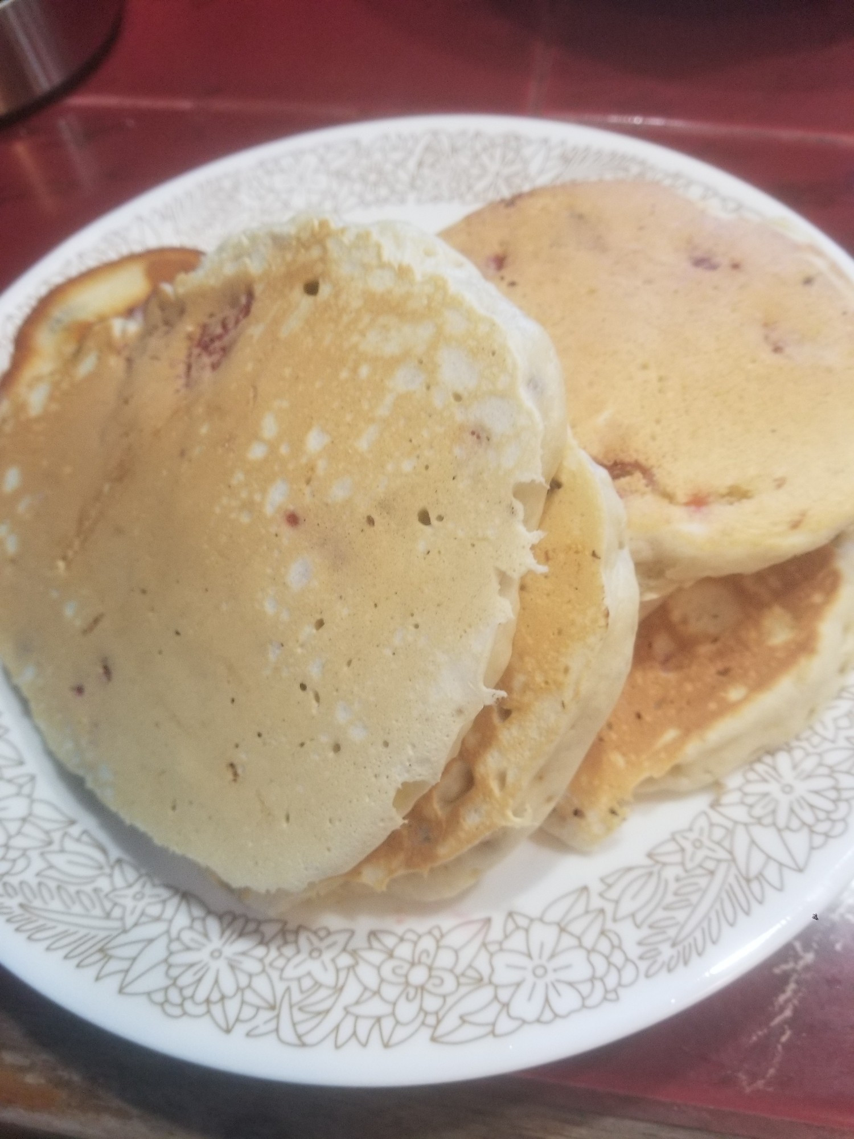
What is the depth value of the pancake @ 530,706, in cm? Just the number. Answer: 32.0
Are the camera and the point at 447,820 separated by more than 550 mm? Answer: no
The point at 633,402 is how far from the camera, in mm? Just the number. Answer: 358
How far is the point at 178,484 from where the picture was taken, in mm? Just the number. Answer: 355
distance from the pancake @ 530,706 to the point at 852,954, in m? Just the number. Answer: 0.113
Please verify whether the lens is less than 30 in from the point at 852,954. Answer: yes
